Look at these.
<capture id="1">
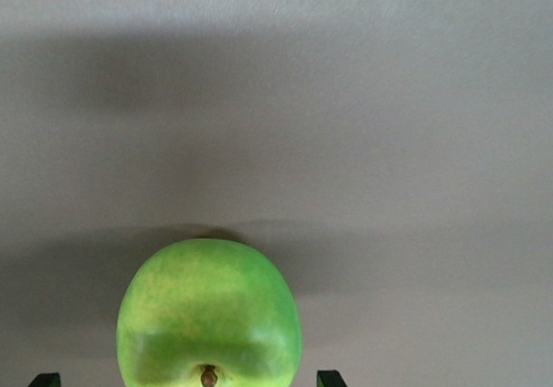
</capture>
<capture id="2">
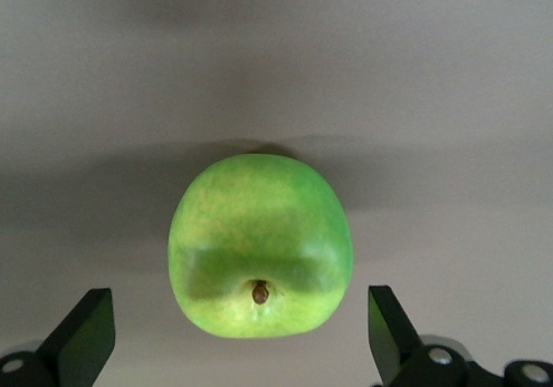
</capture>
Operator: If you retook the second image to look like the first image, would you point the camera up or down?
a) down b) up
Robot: b
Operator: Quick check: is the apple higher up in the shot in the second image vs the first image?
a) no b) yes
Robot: b
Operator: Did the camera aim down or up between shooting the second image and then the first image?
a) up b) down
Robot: a
